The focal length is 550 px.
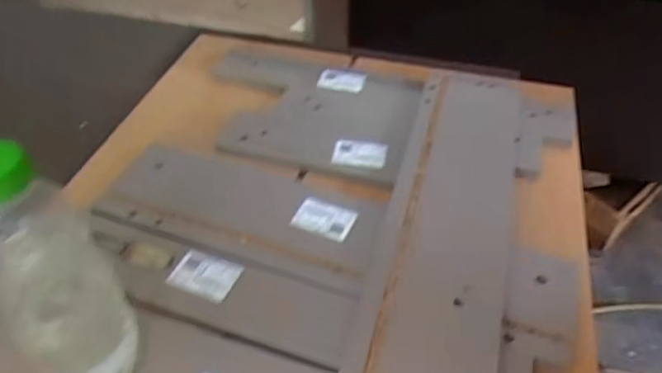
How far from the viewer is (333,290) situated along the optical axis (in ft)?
1.675

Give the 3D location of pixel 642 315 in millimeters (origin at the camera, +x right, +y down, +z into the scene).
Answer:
(700, 290, 1238)

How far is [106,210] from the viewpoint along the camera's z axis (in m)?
0.574

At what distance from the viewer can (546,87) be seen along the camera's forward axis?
0.771m

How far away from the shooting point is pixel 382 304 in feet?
1.624

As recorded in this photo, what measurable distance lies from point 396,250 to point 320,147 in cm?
18.1

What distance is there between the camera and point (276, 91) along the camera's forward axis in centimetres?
75.7

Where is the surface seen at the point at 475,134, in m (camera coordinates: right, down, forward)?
(0.177, -0.063, 0.677)

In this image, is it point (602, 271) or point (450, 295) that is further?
point (602, 271)

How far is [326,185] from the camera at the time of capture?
2.040ft

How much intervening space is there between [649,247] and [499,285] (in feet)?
3.534

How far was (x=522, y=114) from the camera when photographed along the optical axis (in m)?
0.716

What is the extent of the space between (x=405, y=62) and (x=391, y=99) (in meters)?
0.155

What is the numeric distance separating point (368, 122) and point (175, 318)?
13.22 inches

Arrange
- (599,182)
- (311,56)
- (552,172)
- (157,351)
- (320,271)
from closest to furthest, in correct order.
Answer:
(157,351) → (320,271) → (552,172) → (311,56) → (599,182)

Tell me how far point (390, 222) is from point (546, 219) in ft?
0.545

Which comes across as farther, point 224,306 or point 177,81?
point 177,81

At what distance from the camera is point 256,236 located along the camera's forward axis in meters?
0.542

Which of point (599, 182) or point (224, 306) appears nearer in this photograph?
point (224, 306)

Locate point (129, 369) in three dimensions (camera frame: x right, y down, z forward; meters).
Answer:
(-0.159, 0.144, 0.435)

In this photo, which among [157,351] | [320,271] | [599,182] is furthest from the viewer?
[599,182]

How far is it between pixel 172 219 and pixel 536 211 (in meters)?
0.383

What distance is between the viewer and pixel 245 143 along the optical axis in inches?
25.88
